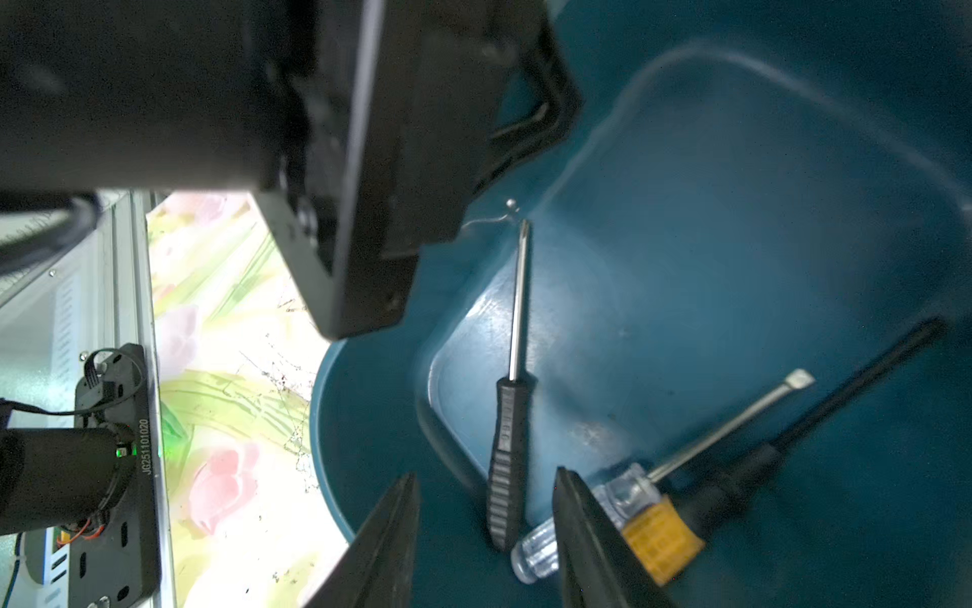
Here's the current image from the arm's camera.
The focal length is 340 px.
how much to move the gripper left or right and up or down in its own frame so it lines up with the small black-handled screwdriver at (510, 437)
right by 1.3 centimeters / down by 3.7 centimeters
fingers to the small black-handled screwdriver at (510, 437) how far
6.7 centimeters
